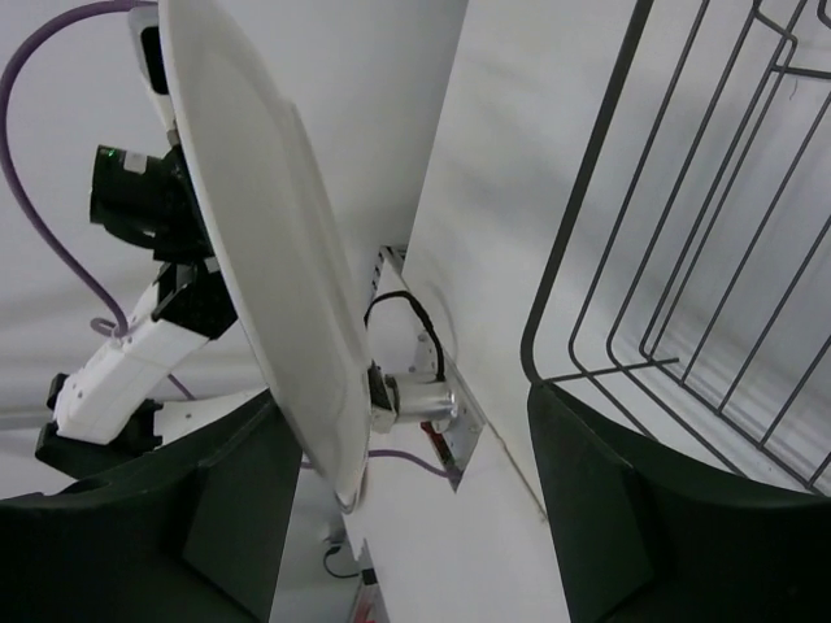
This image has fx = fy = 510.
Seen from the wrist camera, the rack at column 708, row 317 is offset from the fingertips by 0.196 m right.
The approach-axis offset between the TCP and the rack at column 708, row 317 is 0.142 m.
